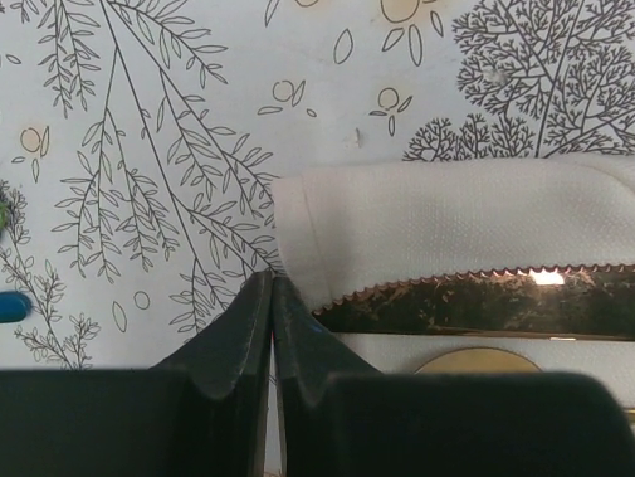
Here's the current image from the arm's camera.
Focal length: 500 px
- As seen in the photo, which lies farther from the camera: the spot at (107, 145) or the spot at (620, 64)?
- The spot at (107, 145) is farther.
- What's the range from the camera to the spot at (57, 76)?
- It's roughly 141 millimeters from the lens.
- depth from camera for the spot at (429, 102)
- Depth: 131 millimeters.
